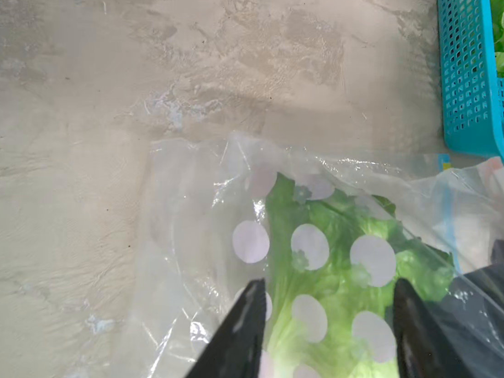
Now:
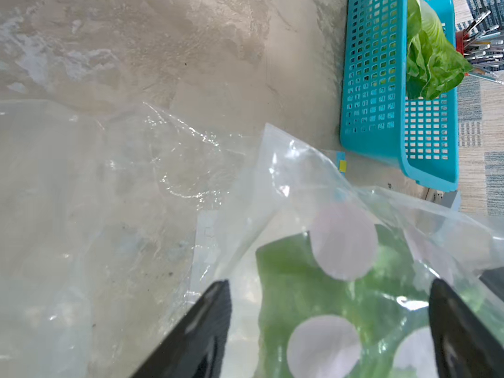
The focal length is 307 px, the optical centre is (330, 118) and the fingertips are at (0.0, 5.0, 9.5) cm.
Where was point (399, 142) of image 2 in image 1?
[493, 132]
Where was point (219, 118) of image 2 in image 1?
[303, 134]
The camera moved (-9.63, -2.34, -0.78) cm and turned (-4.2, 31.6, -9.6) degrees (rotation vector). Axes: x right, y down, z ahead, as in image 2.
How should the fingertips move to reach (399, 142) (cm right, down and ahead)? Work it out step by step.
Same point in image 1: (493, 132)
Lens distortion: small
Corrected for the turn = (493, 132) rotated by (4.2, -31.6, 9.6) degrees = (309, 119)
Disparity in x = 309 − 399 = -90 px
Pixels from centre = 309 − 330 = -21 px
Depth = (focal length × move right − pixels from centre × move ahead) ÷ disparity = (307 × (-9.63) − (-21) × (-0.78)) ÷ (-90) = (-2956.41 − 16.38) ÷ (-90) = -2972.79 ÷ (-90) = 33.0 cm
Right of the camera ≈ 7.5 cm
Down from the camera ≈ 2.4 cm
Offset = (right, down, depth) − fingertips = (7.5, 2.4, 33.0) − (0.0, 5.0, 9.5) = (7.5, -2.6, 23.5) cm
Between the fingers? no
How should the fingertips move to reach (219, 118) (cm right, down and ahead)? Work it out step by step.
Same point in image 1: (303, 134)
Lens distortion: small
Corrected for the turn = (303, 134) rotated by (4.2, -31.6, 9.6) degrees = (102, 89)
Disparity in x = 102 − 219 = -117 px
Pixels from centre = 102 − 330 = -228 px
Depth = (focal length × move right − pixels from centre × move ahead) ÷ disparity = (307 × (-9.63) − (-228) × (-0.78)) ÷ (-117) = (-2956.41 − 177.84) ÷ (-117) = -3134.25 ÷ (-117) = 26.8 cm
Right of the camera = (x − centre x) × depth ÷ focal length = (219 − 330) × 26.8 ÷ 307 = -9.7 cm
Down from the camera = (y − centre y) × depth ÷ focal length = (118 − 118) × 26.8 ÷ 307 = 0.0 cm
Offset = (right, down, depth) − fingertips = (-9.7, 0.0, 26.8) − (0.0, 5.0, 9.5) = (-9.7, -5.0, 17.3) cm
Between the fingers? no
